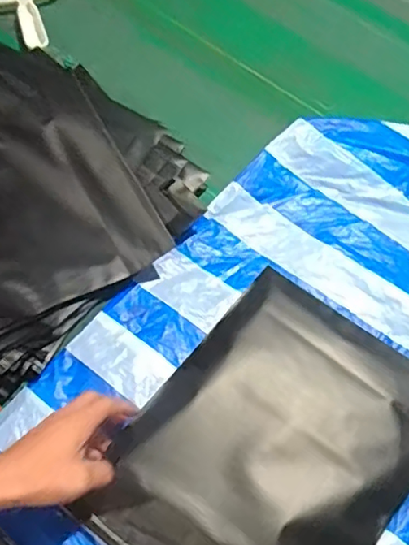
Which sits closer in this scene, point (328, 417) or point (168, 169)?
point (328, 417)

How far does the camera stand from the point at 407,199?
0.701 metres

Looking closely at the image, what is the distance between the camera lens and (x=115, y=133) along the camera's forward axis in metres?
0.661

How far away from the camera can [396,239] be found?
692 millimetres

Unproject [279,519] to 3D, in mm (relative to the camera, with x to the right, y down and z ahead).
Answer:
(70, 230, 515)

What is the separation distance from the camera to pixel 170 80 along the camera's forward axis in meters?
0.929

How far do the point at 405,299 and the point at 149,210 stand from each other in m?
0.303

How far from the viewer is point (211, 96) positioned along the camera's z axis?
3.083ft

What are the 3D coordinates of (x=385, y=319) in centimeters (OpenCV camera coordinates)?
(20.0, 5.4, 64.4)

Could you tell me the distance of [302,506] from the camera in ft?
1.712

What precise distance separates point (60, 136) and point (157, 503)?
0.430 m

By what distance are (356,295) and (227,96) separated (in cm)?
44.6

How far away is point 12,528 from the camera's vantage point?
50.7 cm

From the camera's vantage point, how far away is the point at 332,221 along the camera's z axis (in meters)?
0.692

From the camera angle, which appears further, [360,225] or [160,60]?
[160,60]

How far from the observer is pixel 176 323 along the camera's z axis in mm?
632

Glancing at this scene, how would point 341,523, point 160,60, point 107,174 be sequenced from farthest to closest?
point 160,60 > point 107,174 > point 341,523

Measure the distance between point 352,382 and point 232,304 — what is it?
0.156 m

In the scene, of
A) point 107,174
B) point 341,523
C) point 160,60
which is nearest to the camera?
point 341,523

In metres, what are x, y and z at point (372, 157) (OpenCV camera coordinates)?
(0.198, -0.136, 0.704)

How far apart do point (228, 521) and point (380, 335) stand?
0.268 m

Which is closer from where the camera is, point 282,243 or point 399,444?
point 399,444

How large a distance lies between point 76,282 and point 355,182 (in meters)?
0.353
